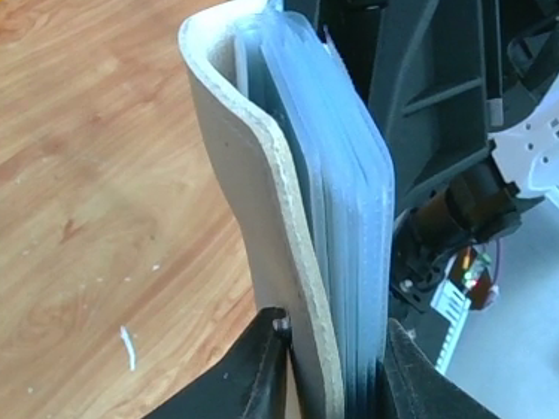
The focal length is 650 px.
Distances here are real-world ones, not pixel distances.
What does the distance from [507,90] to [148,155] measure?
34.7cm

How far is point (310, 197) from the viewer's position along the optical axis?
0.111 m

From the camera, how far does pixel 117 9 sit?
0.636 m

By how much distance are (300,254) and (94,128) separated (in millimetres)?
478

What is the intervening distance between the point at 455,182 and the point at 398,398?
57.2cm

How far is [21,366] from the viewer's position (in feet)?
1.432

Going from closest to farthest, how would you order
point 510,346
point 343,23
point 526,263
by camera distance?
1. point 343,23
2. point 510,346
3. point 526,263

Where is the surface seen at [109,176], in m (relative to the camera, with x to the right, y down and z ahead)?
(-0.137, -0.026, 0.542)

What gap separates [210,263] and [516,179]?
292 millimetres

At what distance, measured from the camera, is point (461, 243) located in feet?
2.157

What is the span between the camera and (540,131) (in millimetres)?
563

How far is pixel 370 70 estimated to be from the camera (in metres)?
0.182

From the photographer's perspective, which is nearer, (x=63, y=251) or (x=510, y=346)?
(x=63, y=251)

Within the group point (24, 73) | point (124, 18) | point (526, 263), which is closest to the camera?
point (24, 73)

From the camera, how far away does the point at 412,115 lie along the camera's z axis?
177 mm

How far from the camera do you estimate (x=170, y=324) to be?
50.5 cm

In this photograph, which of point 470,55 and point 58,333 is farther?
point 58,333

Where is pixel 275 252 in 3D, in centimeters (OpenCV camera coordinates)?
(-0.1, 0.8, 12.0)

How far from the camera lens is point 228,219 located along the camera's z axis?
583mm

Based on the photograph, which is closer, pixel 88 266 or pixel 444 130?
pixel 444 130

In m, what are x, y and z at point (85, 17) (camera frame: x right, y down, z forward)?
(-0.175, -0.175, 0.611)

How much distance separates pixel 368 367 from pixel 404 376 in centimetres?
2.0

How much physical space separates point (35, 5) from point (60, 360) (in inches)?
12.55
